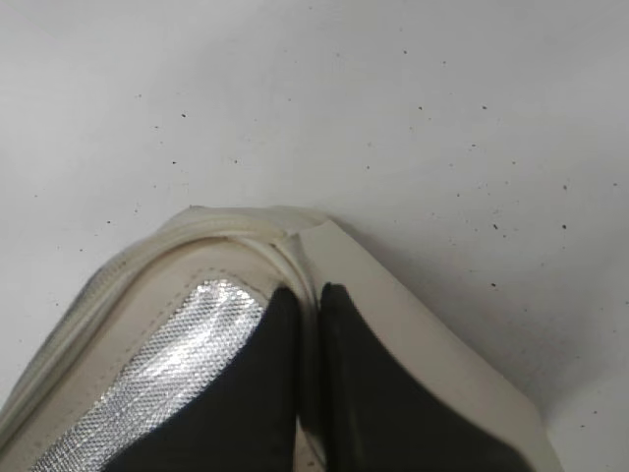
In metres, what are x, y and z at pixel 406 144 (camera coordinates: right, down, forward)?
(0.042, -0.035, 0.227)

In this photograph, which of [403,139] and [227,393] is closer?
[227,393]

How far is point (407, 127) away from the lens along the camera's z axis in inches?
8.92

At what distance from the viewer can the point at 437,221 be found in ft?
0.732

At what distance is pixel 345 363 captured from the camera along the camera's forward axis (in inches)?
3.19

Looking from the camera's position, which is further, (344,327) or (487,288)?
(487,288)

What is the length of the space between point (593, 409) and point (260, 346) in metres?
0.190

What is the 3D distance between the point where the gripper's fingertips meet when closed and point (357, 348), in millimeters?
37

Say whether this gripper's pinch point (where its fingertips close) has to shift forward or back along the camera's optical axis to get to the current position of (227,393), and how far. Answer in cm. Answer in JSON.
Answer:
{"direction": "back", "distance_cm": 4.9}

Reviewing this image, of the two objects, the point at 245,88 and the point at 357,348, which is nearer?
the point at 357,348

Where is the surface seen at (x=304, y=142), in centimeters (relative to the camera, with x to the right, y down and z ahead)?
(-0.6, -3.8, 24.0)

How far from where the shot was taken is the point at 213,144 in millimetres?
254

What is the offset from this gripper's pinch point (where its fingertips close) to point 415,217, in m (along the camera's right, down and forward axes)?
(0.047, -0.026, 0.104)

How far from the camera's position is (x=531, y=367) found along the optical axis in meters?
0.215

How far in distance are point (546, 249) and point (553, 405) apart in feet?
0.226

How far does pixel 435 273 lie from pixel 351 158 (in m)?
0.067

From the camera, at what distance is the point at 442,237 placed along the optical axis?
0.730 ft

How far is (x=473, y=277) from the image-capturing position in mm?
219

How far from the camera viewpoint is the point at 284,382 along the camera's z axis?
0.077 metres

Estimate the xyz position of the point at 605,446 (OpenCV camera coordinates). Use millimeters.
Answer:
(126, 100, 211)

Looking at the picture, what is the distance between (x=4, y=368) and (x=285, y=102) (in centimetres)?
23.9

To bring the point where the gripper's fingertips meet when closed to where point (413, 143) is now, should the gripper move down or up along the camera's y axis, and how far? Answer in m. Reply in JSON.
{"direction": "up", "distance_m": 0.061}

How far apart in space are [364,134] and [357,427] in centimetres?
18.3

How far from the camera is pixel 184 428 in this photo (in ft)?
0.210

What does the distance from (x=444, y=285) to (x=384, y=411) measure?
0.533 ft
